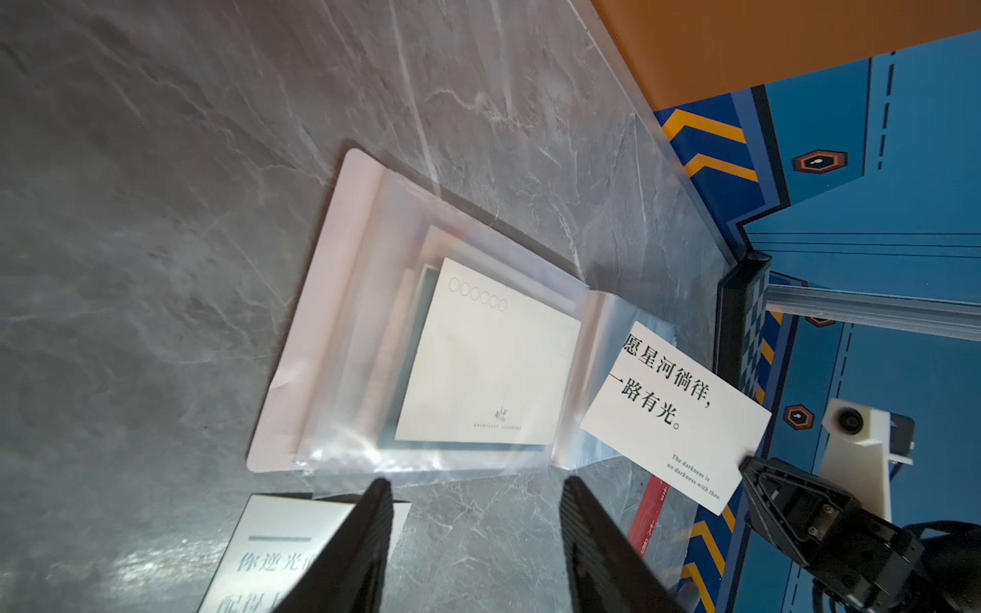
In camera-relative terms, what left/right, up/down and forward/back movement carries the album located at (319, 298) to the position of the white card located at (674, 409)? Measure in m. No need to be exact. Right by 0.24 metres, down by 0.09 metres, forward by 0.12 metres.
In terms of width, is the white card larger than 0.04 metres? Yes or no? Yes.
